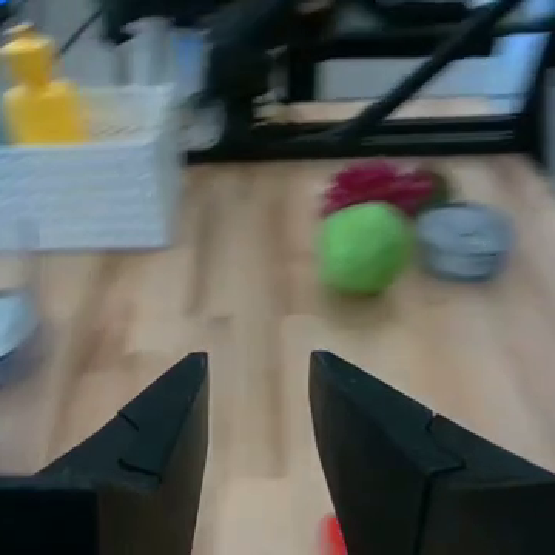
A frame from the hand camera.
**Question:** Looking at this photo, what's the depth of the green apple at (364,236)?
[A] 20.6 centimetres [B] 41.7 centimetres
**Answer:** B

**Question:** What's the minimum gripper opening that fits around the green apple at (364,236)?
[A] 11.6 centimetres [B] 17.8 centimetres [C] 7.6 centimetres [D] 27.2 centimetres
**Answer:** C

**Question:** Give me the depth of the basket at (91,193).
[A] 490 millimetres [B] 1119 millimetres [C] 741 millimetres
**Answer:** A

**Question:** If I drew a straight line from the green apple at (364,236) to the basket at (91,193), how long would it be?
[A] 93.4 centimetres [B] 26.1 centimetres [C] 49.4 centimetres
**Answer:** B

